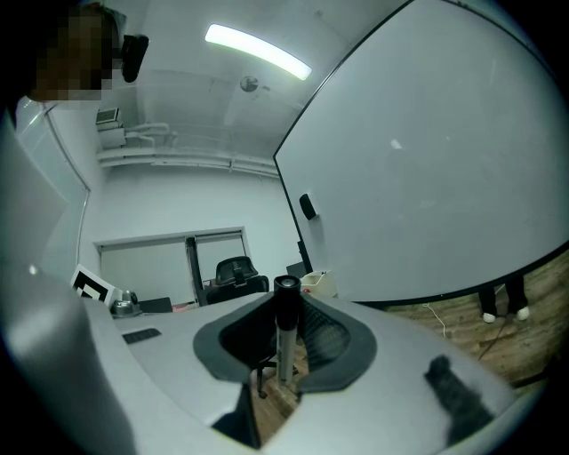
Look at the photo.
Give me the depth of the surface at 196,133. about 1.83 m
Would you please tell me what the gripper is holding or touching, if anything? A dark, upright cylindrical object
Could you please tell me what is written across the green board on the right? The large board on the right is actually white or pale grey rather than green, and no writing is visible on it.
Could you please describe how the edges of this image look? The view is strongly curved like a fisheye lens, with dark corners around the edges.
